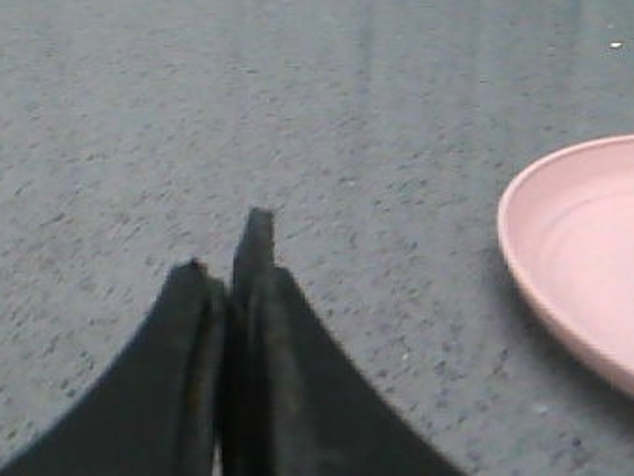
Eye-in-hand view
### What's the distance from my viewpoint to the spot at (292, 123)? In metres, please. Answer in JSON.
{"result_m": 0.481}

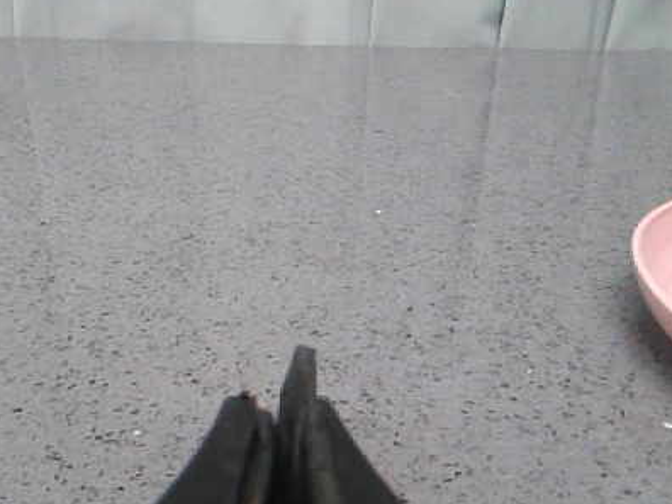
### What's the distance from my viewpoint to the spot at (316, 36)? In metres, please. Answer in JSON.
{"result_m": 0.760}

